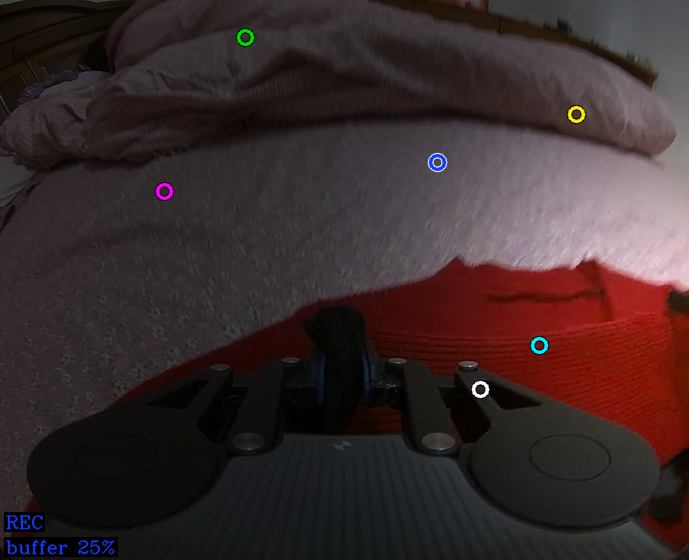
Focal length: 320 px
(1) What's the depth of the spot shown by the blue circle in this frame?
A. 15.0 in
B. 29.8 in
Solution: A.
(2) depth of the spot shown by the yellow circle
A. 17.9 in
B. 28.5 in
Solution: A.
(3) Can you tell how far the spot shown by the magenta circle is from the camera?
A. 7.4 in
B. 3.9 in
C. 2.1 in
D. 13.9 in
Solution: D.
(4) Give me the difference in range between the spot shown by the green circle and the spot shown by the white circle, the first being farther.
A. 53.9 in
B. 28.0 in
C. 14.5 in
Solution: C.
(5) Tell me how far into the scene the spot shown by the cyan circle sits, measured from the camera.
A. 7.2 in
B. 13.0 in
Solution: A.
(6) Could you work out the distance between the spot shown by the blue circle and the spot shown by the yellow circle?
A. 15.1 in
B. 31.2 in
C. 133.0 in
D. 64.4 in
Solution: A.
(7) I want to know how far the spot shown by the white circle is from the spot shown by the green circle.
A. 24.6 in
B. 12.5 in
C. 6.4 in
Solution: A.
